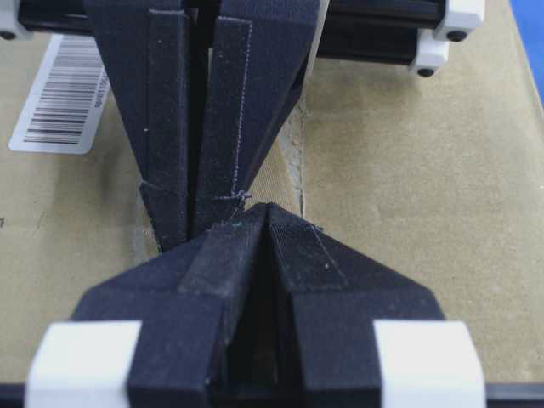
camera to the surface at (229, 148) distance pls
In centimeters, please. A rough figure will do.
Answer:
Depth: 11 centimeters.
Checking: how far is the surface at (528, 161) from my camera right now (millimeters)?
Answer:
Roughly 152 millimeters.
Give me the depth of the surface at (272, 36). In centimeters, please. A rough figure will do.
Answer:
Close to 11 centimeters.
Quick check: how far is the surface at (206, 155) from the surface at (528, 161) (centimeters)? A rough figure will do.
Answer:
It comes to 10 centimeters.
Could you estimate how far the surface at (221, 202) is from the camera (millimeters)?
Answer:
114 millimeters.
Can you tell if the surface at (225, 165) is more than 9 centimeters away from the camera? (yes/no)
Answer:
yes
